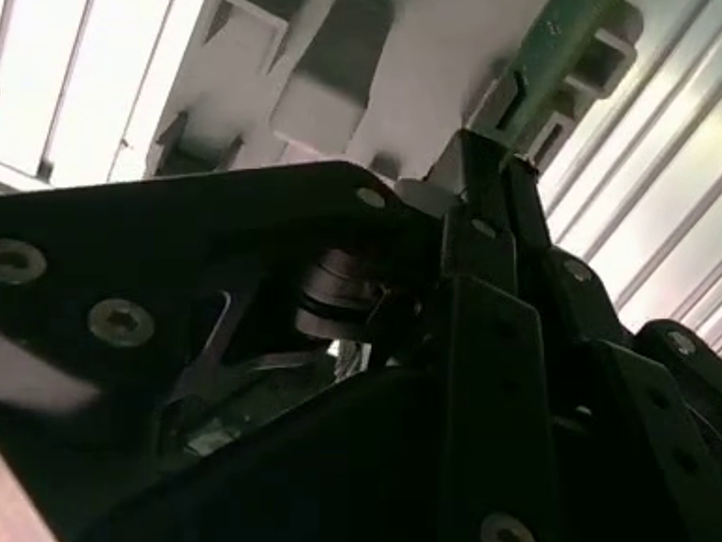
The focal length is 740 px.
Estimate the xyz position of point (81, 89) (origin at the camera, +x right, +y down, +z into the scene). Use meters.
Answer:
(-0.159, -0.105, 0.435)

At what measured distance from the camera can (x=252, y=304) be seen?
108mm

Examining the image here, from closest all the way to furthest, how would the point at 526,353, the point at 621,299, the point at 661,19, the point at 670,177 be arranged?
1. the point at 526,353
2. the point at 661,19
3. the point at 670,177
4. the point at 621,299

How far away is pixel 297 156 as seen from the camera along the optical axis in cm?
42.1

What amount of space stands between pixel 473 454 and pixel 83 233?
0.05 metres

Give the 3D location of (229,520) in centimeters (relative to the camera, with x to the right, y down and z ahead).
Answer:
(-1.1, 2.1, 6.4)

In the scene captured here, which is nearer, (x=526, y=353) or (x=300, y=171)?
(x=526, y=353)

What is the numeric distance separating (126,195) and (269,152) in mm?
349

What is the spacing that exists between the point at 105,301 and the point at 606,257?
420 mm

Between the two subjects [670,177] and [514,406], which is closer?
[514,406]

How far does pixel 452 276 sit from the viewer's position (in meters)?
0.10

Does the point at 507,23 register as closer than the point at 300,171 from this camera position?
No

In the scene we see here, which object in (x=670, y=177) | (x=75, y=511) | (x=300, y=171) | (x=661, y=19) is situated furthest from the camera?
(x=670, y=177)

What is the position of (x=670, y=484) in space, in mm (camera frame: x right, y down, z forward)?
(32, 22, 76)

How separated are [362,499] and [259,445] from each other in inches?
0.43

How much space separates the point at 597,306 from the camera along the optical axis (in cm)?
11.8

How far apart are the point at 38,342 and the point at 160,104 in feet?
1.28

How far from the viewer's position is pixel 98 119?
44.5 cm

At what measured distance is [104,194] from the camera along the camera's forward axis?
0.294 ft

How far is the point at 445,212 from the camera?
12.6cm

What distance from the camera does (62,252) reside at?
0.08 meters

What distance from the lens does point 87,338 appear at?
2.84 inches
